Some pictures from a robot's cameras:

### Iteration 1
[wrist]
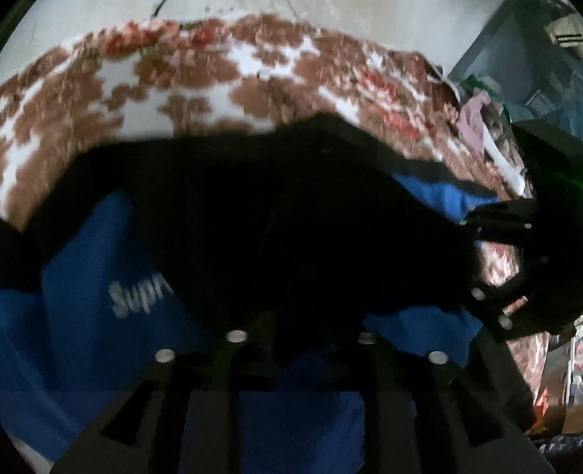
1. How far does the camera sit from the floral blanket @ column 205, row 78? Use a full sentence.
The picture puts the floral blanket @ column 205, row 78 at a depth of 13.0 in.

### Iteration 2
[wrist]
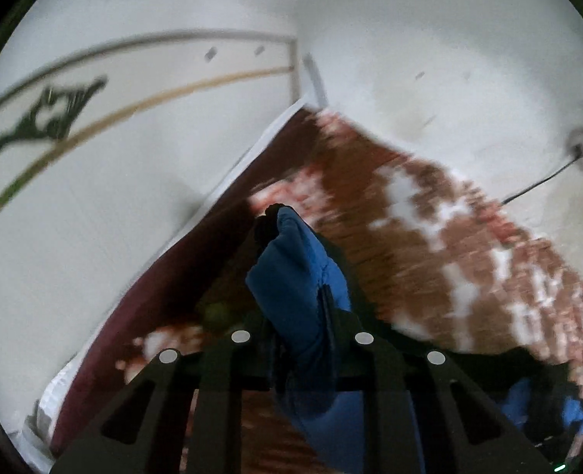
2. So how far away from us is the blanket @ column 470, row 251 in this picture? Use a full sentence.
The blanket @ column 470, row 251 is at a depth of 16.7 in.
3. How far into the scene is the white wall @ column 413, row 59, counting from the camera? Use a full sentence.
The camera is separated from the white wall @ column 413, row 59 by 16.7 in.

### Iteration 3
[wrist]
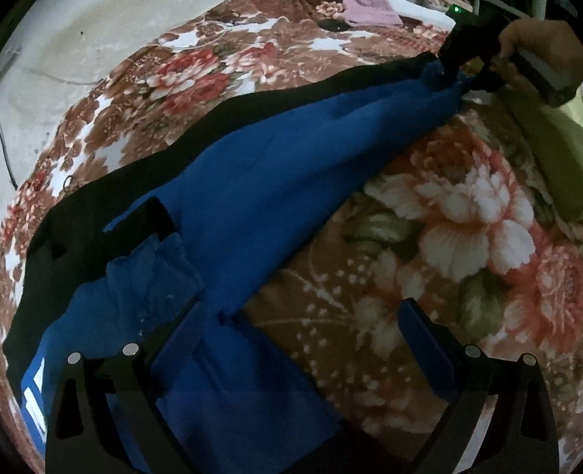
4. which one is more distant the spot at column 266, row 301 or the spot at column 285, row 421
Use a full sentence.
Of the spot at column 266, row 301 and the spot at column 285, row 421, the one with the larger depth is the spot at column 266, row 301.
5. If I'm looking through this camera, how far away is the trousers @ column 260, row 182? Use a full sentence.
From the lens, the trousers @ column 260, row 182 are about 7.0 in away.
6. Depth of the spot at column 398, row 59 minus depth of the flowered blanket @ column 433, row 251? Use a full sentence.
The camera's distance to the spot at column 398, row 59 is greater than its distance to the flowered blanket @ column 433, row 251 by 6.7 in.

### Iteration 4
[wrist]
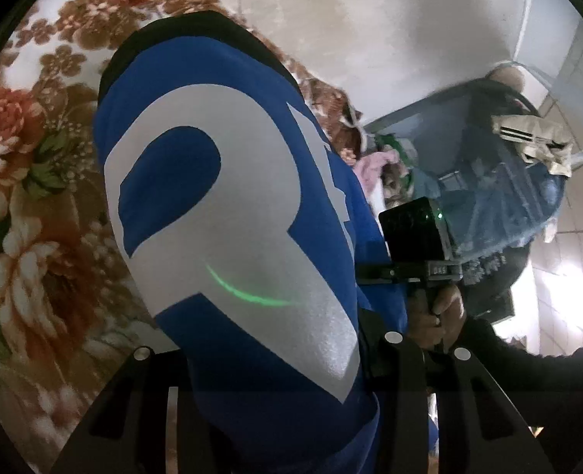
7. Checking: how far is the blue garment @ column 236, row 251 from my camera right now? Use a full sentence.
In this image, the depth of the blue garment @ column 236, row 251 is roughly 2.3 in.
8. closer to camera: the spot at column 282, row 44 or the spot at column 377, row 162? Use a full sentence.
Of the spot at column 282, row 44 and the spot at column 377, row 162, the shallower in depth is the spot at column 282, row 44.
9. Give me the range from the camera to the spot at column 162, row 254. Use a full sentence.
The spot at column 162, row 254 lies at roughly 2.3 in from the camera.
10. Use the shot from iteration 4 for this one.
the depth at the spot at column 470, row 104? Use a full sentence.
The spot at column 470, row 104 is at a depth of 37.7 in.
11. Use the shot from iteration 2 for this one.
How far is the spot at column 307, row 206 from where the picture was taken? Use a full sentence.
The camera sees the spot at column 307, row 206 at a depth of 14.0 in.
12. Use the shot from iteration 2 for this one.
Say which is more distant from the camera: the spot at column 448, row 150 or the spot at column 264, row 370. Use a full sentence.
Of the spot at column 448, row 150 and the spot at column 264, row 370, the one farther from the camera is the spot at column 448, row 150.
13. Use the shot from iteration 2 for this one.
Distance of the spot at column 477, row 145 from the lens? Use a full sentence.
Along the camera's viewing axis, the spot at column 477, row 145 is 19.1 in out.
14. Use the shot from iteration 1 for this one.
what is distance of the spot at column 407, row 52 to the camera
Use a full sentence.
The spot at column 407, row 52 has a depth from the camera of 26.5 in.
